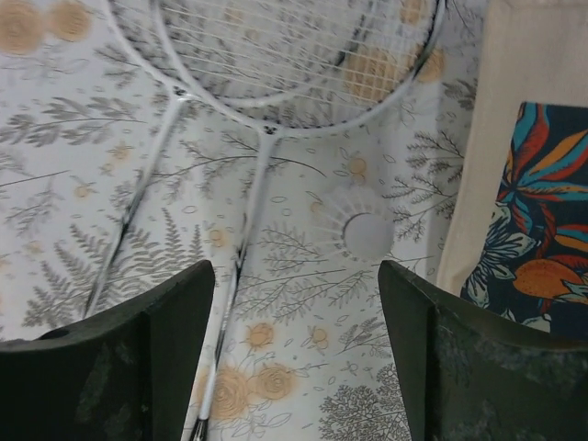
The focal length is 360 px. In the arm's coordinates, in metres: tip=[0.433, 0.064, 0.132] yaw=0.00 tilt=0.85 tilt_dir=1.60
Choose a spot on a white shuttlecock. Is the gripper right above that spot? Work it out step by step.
White shuttlecock: at (354, 229)
Where the gripper would land: (300, 247)
Gap right in the image: about 0.032 m
Gap up in the image: about 0.015 m
Image right, in the arm's axes = (cos(yaw), sin(yaw)) = (cos(0.00), sin(0.00)) = (1.000, 0.000)
Image up, in the arm's axes = (-sin(yaw), cos(yaw)) = (0.000, 1.000)
Move = gap right * image right + gap up * image up = 0.032 * (1.000, 0.000) + 0.015 * (0.000, 1.000) = (0.032, 0.015) m
Target = tip + move = (0.433, 0.064) + (0.032, 0.015) = (0.465, 0.079) m
Length of the move = sqrt(0.032^2 + 0.015^2) = 0.035 m
Lined up (within 0.02 m)? 0.035 >= 0.02, so no
